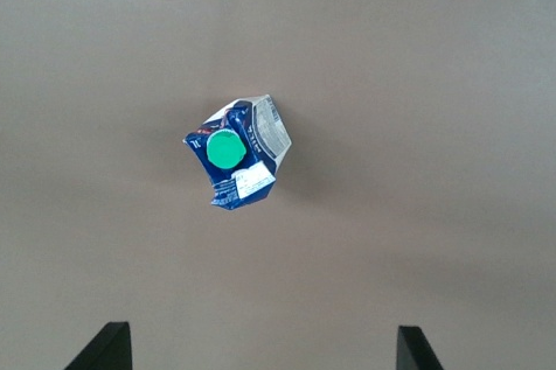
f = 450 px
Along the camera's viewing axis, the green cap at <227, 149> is 38.9 centimetres out.
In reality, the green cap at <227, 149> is 3.3 centimetres wide.
